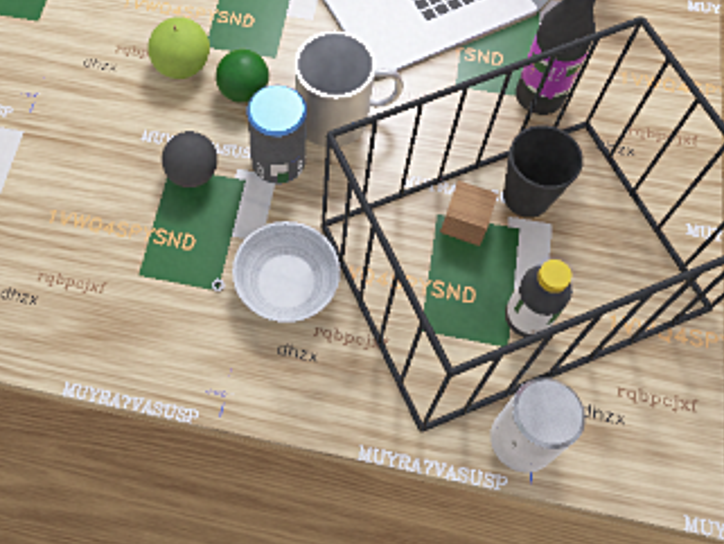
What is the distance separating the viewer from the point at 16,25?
3.915ft

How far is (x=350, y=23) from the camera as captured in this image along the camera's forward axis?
1210 mm

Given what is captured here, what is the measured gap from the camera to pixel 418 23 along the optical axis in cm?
121.6

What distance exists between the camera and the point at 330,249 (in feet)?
3.499

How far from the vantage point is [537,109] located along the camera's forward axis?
46.39 inches

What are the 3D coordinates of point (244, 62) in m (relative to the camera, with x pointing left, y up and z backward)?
(0.139, 0.250, -1.115)

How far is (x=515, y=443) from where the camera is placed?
0.953 meters

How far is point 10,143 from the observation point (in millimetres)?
1128

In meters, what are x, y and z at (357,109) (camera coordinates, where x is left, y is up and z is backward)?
(0.004, 0.186, -1.090)

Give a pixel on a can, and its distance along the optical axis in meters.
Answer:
(537,425), 0.920 meters

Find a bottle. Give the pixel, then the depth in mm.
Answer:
[555, 32], 1052 mm

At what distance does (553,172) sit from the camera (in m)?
1.120

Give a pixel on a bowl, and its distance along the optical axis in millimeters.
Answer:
(285,272), 1085 millimeters

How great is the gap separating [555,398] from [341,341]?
9.60 inches
